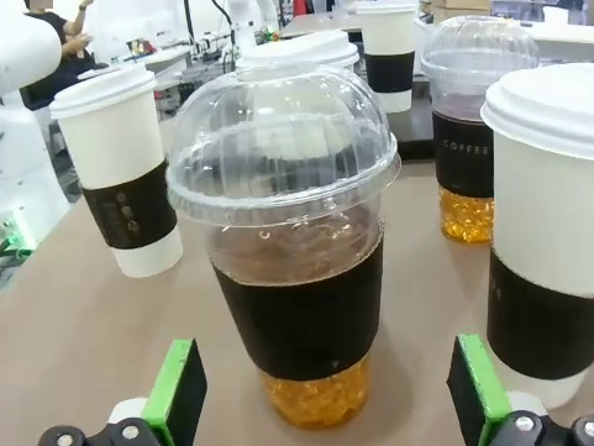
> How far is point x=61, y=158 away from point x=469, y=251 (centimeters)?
373.7 cm.
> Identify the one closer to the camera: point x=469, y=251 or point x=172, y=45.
Point x=469, y=251.
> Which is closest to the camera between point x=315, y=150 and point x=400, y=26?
Point x=315, y=150.
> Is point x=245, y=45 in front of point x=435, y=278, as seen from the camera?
No.
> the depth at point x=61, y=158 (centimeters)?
336.8 cm.
